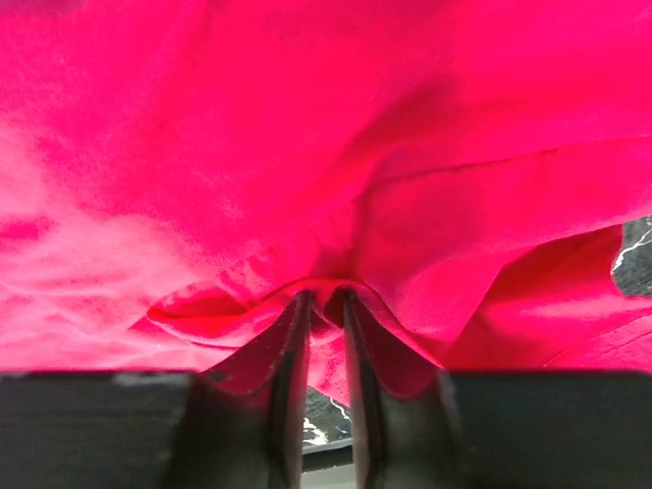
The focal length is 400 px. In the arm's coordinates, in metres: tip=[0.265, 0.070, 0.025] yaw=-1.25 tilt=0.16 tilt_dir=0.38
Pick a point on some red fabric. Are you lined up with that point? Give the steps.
Red fabric: at (211, 158)
Spot straight below the gripper: (325, 300)
Error right in the picture ≈ -0.029 m
Error up in the picture ≈ 0.062 m
Picture right, in the arm's axes = (cos(yaw), sin(yaw)) = (cos(-1.25), sin(-1.25)) = (0.315, -0.949)
Picture up, in the arm's axes = (-sin(yaw), cos(yaw)) = (0.949, 0.315)
Move = error right × picture right + error up × picture up = -0.029 × (0.315, -0.949) + 0.062 × (0.949, 0.315) = (0.050, 0.047) m
Goal = tip + move = (0.265, 0.070) + (0.050, 0.047) = (0.315, 0.117) m
Length of the move = √(0.050² + 0.047²) = 0.069 m
Lined up (within 0.02 m)? 0.069 ≥ 0.02, so no
